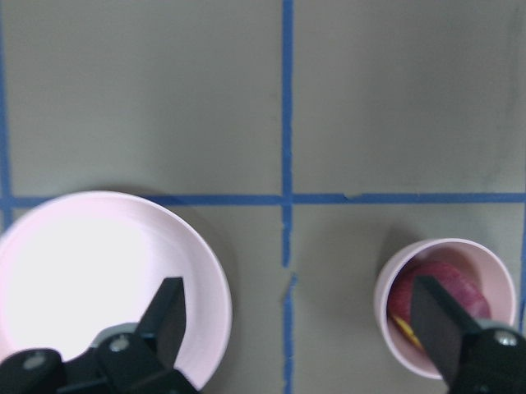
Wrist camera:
Relative to the gripper, the small pink bowl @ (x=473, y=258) is on the right.
